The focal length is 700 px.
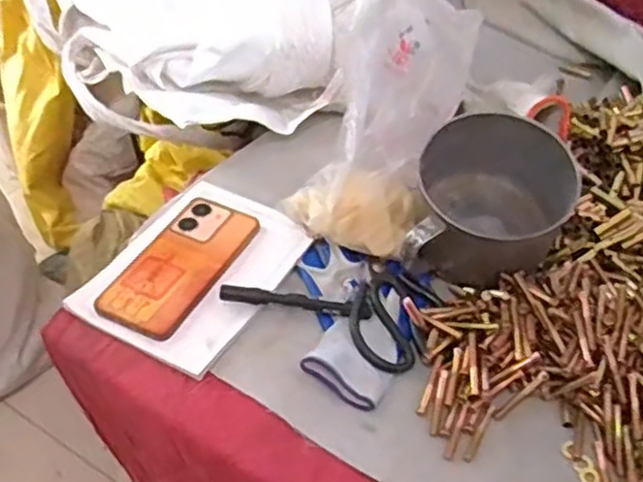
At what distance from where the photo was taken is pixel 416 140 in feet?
2.10

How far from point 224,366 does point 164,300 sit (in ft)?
0.27

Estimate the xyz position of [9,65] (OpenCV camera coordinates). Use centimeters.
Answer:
(-49.6, -27.5, 119.3)

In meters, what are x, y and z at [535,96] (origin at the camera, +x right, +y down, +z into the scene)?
(0.228, -0.151, 0.750)

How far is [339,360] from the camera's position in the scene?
583 mm

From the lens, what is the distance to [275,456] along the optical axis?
21.11 inches

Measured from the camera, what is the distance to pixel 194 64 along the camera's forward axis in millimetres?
819

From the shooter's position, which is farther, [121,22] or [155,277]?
[121,22]

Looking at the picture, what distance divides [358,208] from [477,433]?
22.2 centimetres

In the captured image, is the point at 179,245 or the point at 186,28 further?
the point at 186,28

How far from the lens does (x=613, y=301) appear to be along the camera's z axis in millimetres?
589

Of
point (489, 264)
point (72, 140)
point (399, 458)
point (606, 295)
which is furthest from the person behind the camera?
point (72, 140)

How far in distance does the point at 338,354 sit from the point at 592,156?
0.36 meters

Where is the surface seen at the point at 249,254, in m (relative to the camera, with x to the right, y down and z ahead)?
(-0.067, 0.015, 0.678)

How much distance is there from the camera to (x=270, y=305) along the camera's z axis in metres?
0.63

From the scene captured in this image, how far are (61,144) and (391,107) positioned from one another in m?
0.76

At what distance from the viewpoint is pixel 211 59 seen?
80.2 cm

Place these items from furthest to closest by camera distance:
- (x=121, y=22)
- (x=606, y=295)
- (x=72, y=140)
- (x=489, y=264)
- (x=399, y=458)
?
(x=72, y=140), (x=121, y=22), (x=489, y=264), (x=606, y=295), (x=399, y=458)

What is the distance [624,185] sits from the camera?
0.73m

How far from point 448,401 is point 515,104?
351 mm

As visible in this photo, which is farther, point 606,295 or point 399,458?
point 606,295

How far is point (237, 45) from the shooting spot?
79.1 cm

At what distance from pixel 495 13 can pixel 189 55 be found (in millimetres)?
433
